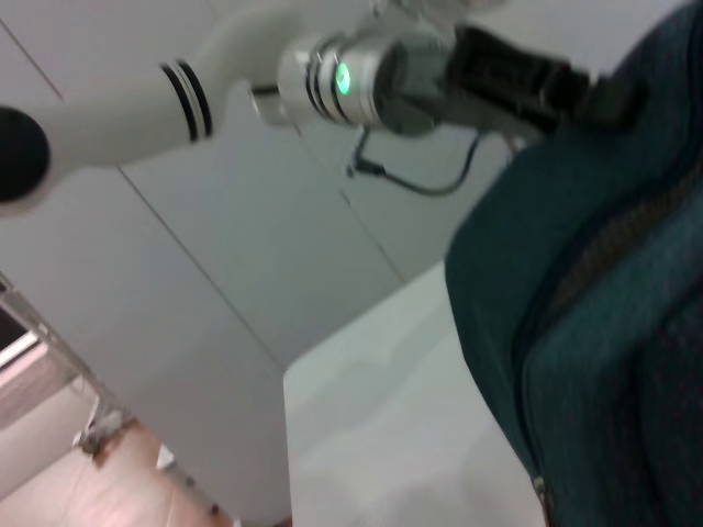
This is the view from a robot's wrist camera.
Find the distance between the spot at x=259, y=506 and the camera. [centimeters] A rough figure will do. 179
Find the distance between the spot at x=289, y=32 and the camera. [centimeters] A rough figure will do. 50
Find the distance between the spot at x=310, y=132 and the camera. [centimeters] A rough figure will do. 152
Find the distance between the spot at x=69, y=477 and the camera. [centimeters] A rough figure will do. 320
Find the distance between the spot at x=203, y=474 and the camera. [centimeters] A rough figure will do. 174
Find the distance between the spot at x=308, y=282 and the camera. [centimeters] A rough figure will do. 160
